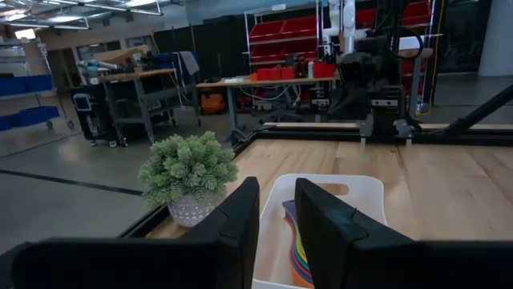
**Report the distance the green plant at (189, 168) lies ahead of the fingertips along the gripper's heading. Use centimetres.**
23.1 centimetres

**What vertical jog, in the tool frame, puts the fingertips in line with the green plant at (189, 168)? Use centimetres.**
down by 9.4 centimetres

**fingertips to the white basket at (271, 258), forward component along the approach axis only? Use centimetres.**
16.0 centimetres

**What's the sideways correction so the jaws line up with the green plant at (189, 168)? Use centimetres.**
left by 10.6 centimetres

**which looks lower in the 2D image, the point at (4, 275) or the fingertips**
the point at (4, 275)

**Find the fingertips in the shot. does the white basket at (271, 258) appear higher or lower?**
lower

